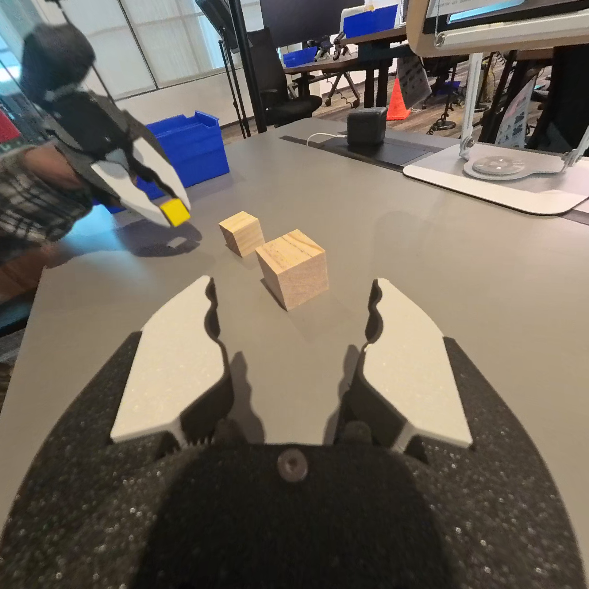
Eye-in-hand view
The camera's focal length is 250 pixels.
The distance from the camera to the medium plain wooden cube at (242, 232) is 30.8 centimetres.
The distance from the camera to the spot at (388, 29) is 154.0 centimetres.
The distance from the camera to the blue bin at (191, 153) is 50.5 centimetres.
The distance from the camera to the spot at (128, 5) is 338.1 centimetres.
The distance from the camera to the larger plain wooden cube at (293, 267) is 21.8 centimetres.
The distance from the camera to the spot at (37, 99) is 24.5 centimetres.
